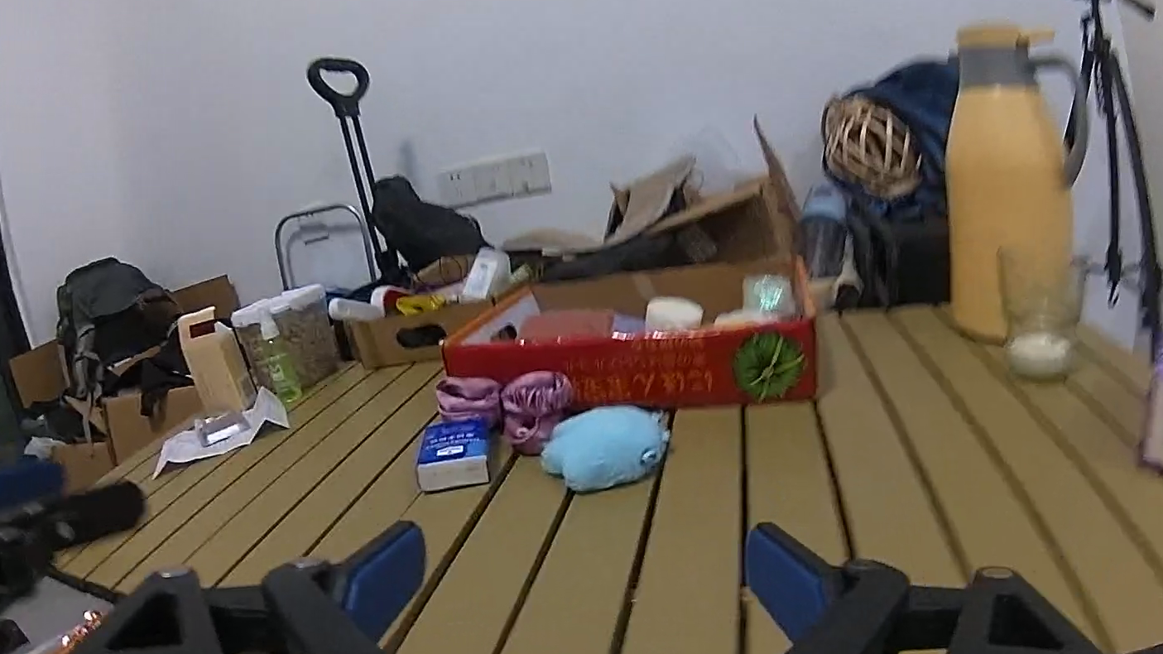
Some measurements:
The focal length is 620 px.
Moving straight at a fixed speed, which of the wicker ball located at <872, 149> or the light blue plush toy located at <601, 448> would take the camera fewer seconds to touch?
the light blue plush toy
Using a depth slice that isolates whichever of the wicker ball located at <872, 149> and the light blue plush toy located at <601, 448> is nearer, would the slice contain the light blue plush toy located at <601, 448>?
yes
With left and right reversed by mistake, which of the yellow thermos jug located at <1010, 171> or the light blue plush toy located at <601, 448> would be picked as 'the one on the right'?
the light blue plush toy
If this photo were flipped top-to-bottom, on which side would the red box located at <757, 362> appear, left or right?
right
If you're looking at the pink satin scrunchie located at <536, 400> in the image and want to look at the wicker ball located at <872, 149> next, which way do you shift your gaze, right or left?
right
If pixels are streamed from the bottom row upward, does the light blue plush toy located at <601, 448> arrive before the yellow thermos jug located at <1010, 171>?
yes
